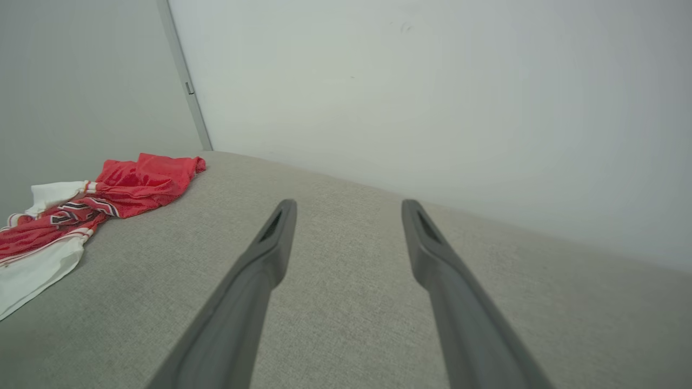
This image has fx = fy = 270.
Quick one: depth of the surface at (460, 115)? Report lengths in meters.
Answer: 0.49 meters, roughly.
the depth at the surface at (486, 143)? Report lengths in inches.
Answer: Estimated at 19 inches.
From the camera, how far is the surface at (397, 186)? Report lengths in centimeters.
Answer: About 62 centimeters from the camera.
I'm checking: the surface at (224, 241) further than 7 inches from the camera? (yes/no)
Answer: Yes.
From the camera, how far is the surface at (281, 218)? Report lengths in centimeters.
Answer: The camera is 9 centimeters from the surface at (281, 218).
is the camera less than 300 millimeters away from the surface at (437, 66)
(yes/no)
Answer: No.
